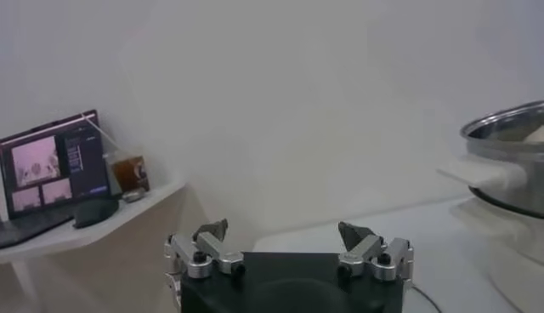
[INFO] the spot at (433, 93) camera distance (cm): 63.4
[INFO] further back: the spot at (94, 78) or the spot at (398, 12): spot at (94, 78)
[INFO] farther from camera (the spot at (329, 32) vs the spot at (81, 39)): spot at (81, 39)
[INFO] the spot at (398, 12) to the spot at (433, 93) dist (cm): 19.9
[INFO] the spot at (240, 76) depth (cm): 71.3
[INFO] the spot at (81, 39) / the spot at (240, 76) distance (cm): 47.9
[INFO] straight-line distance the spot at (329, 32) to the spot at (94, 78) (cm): 66.2
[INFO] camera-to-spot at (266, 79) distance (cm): 70.1
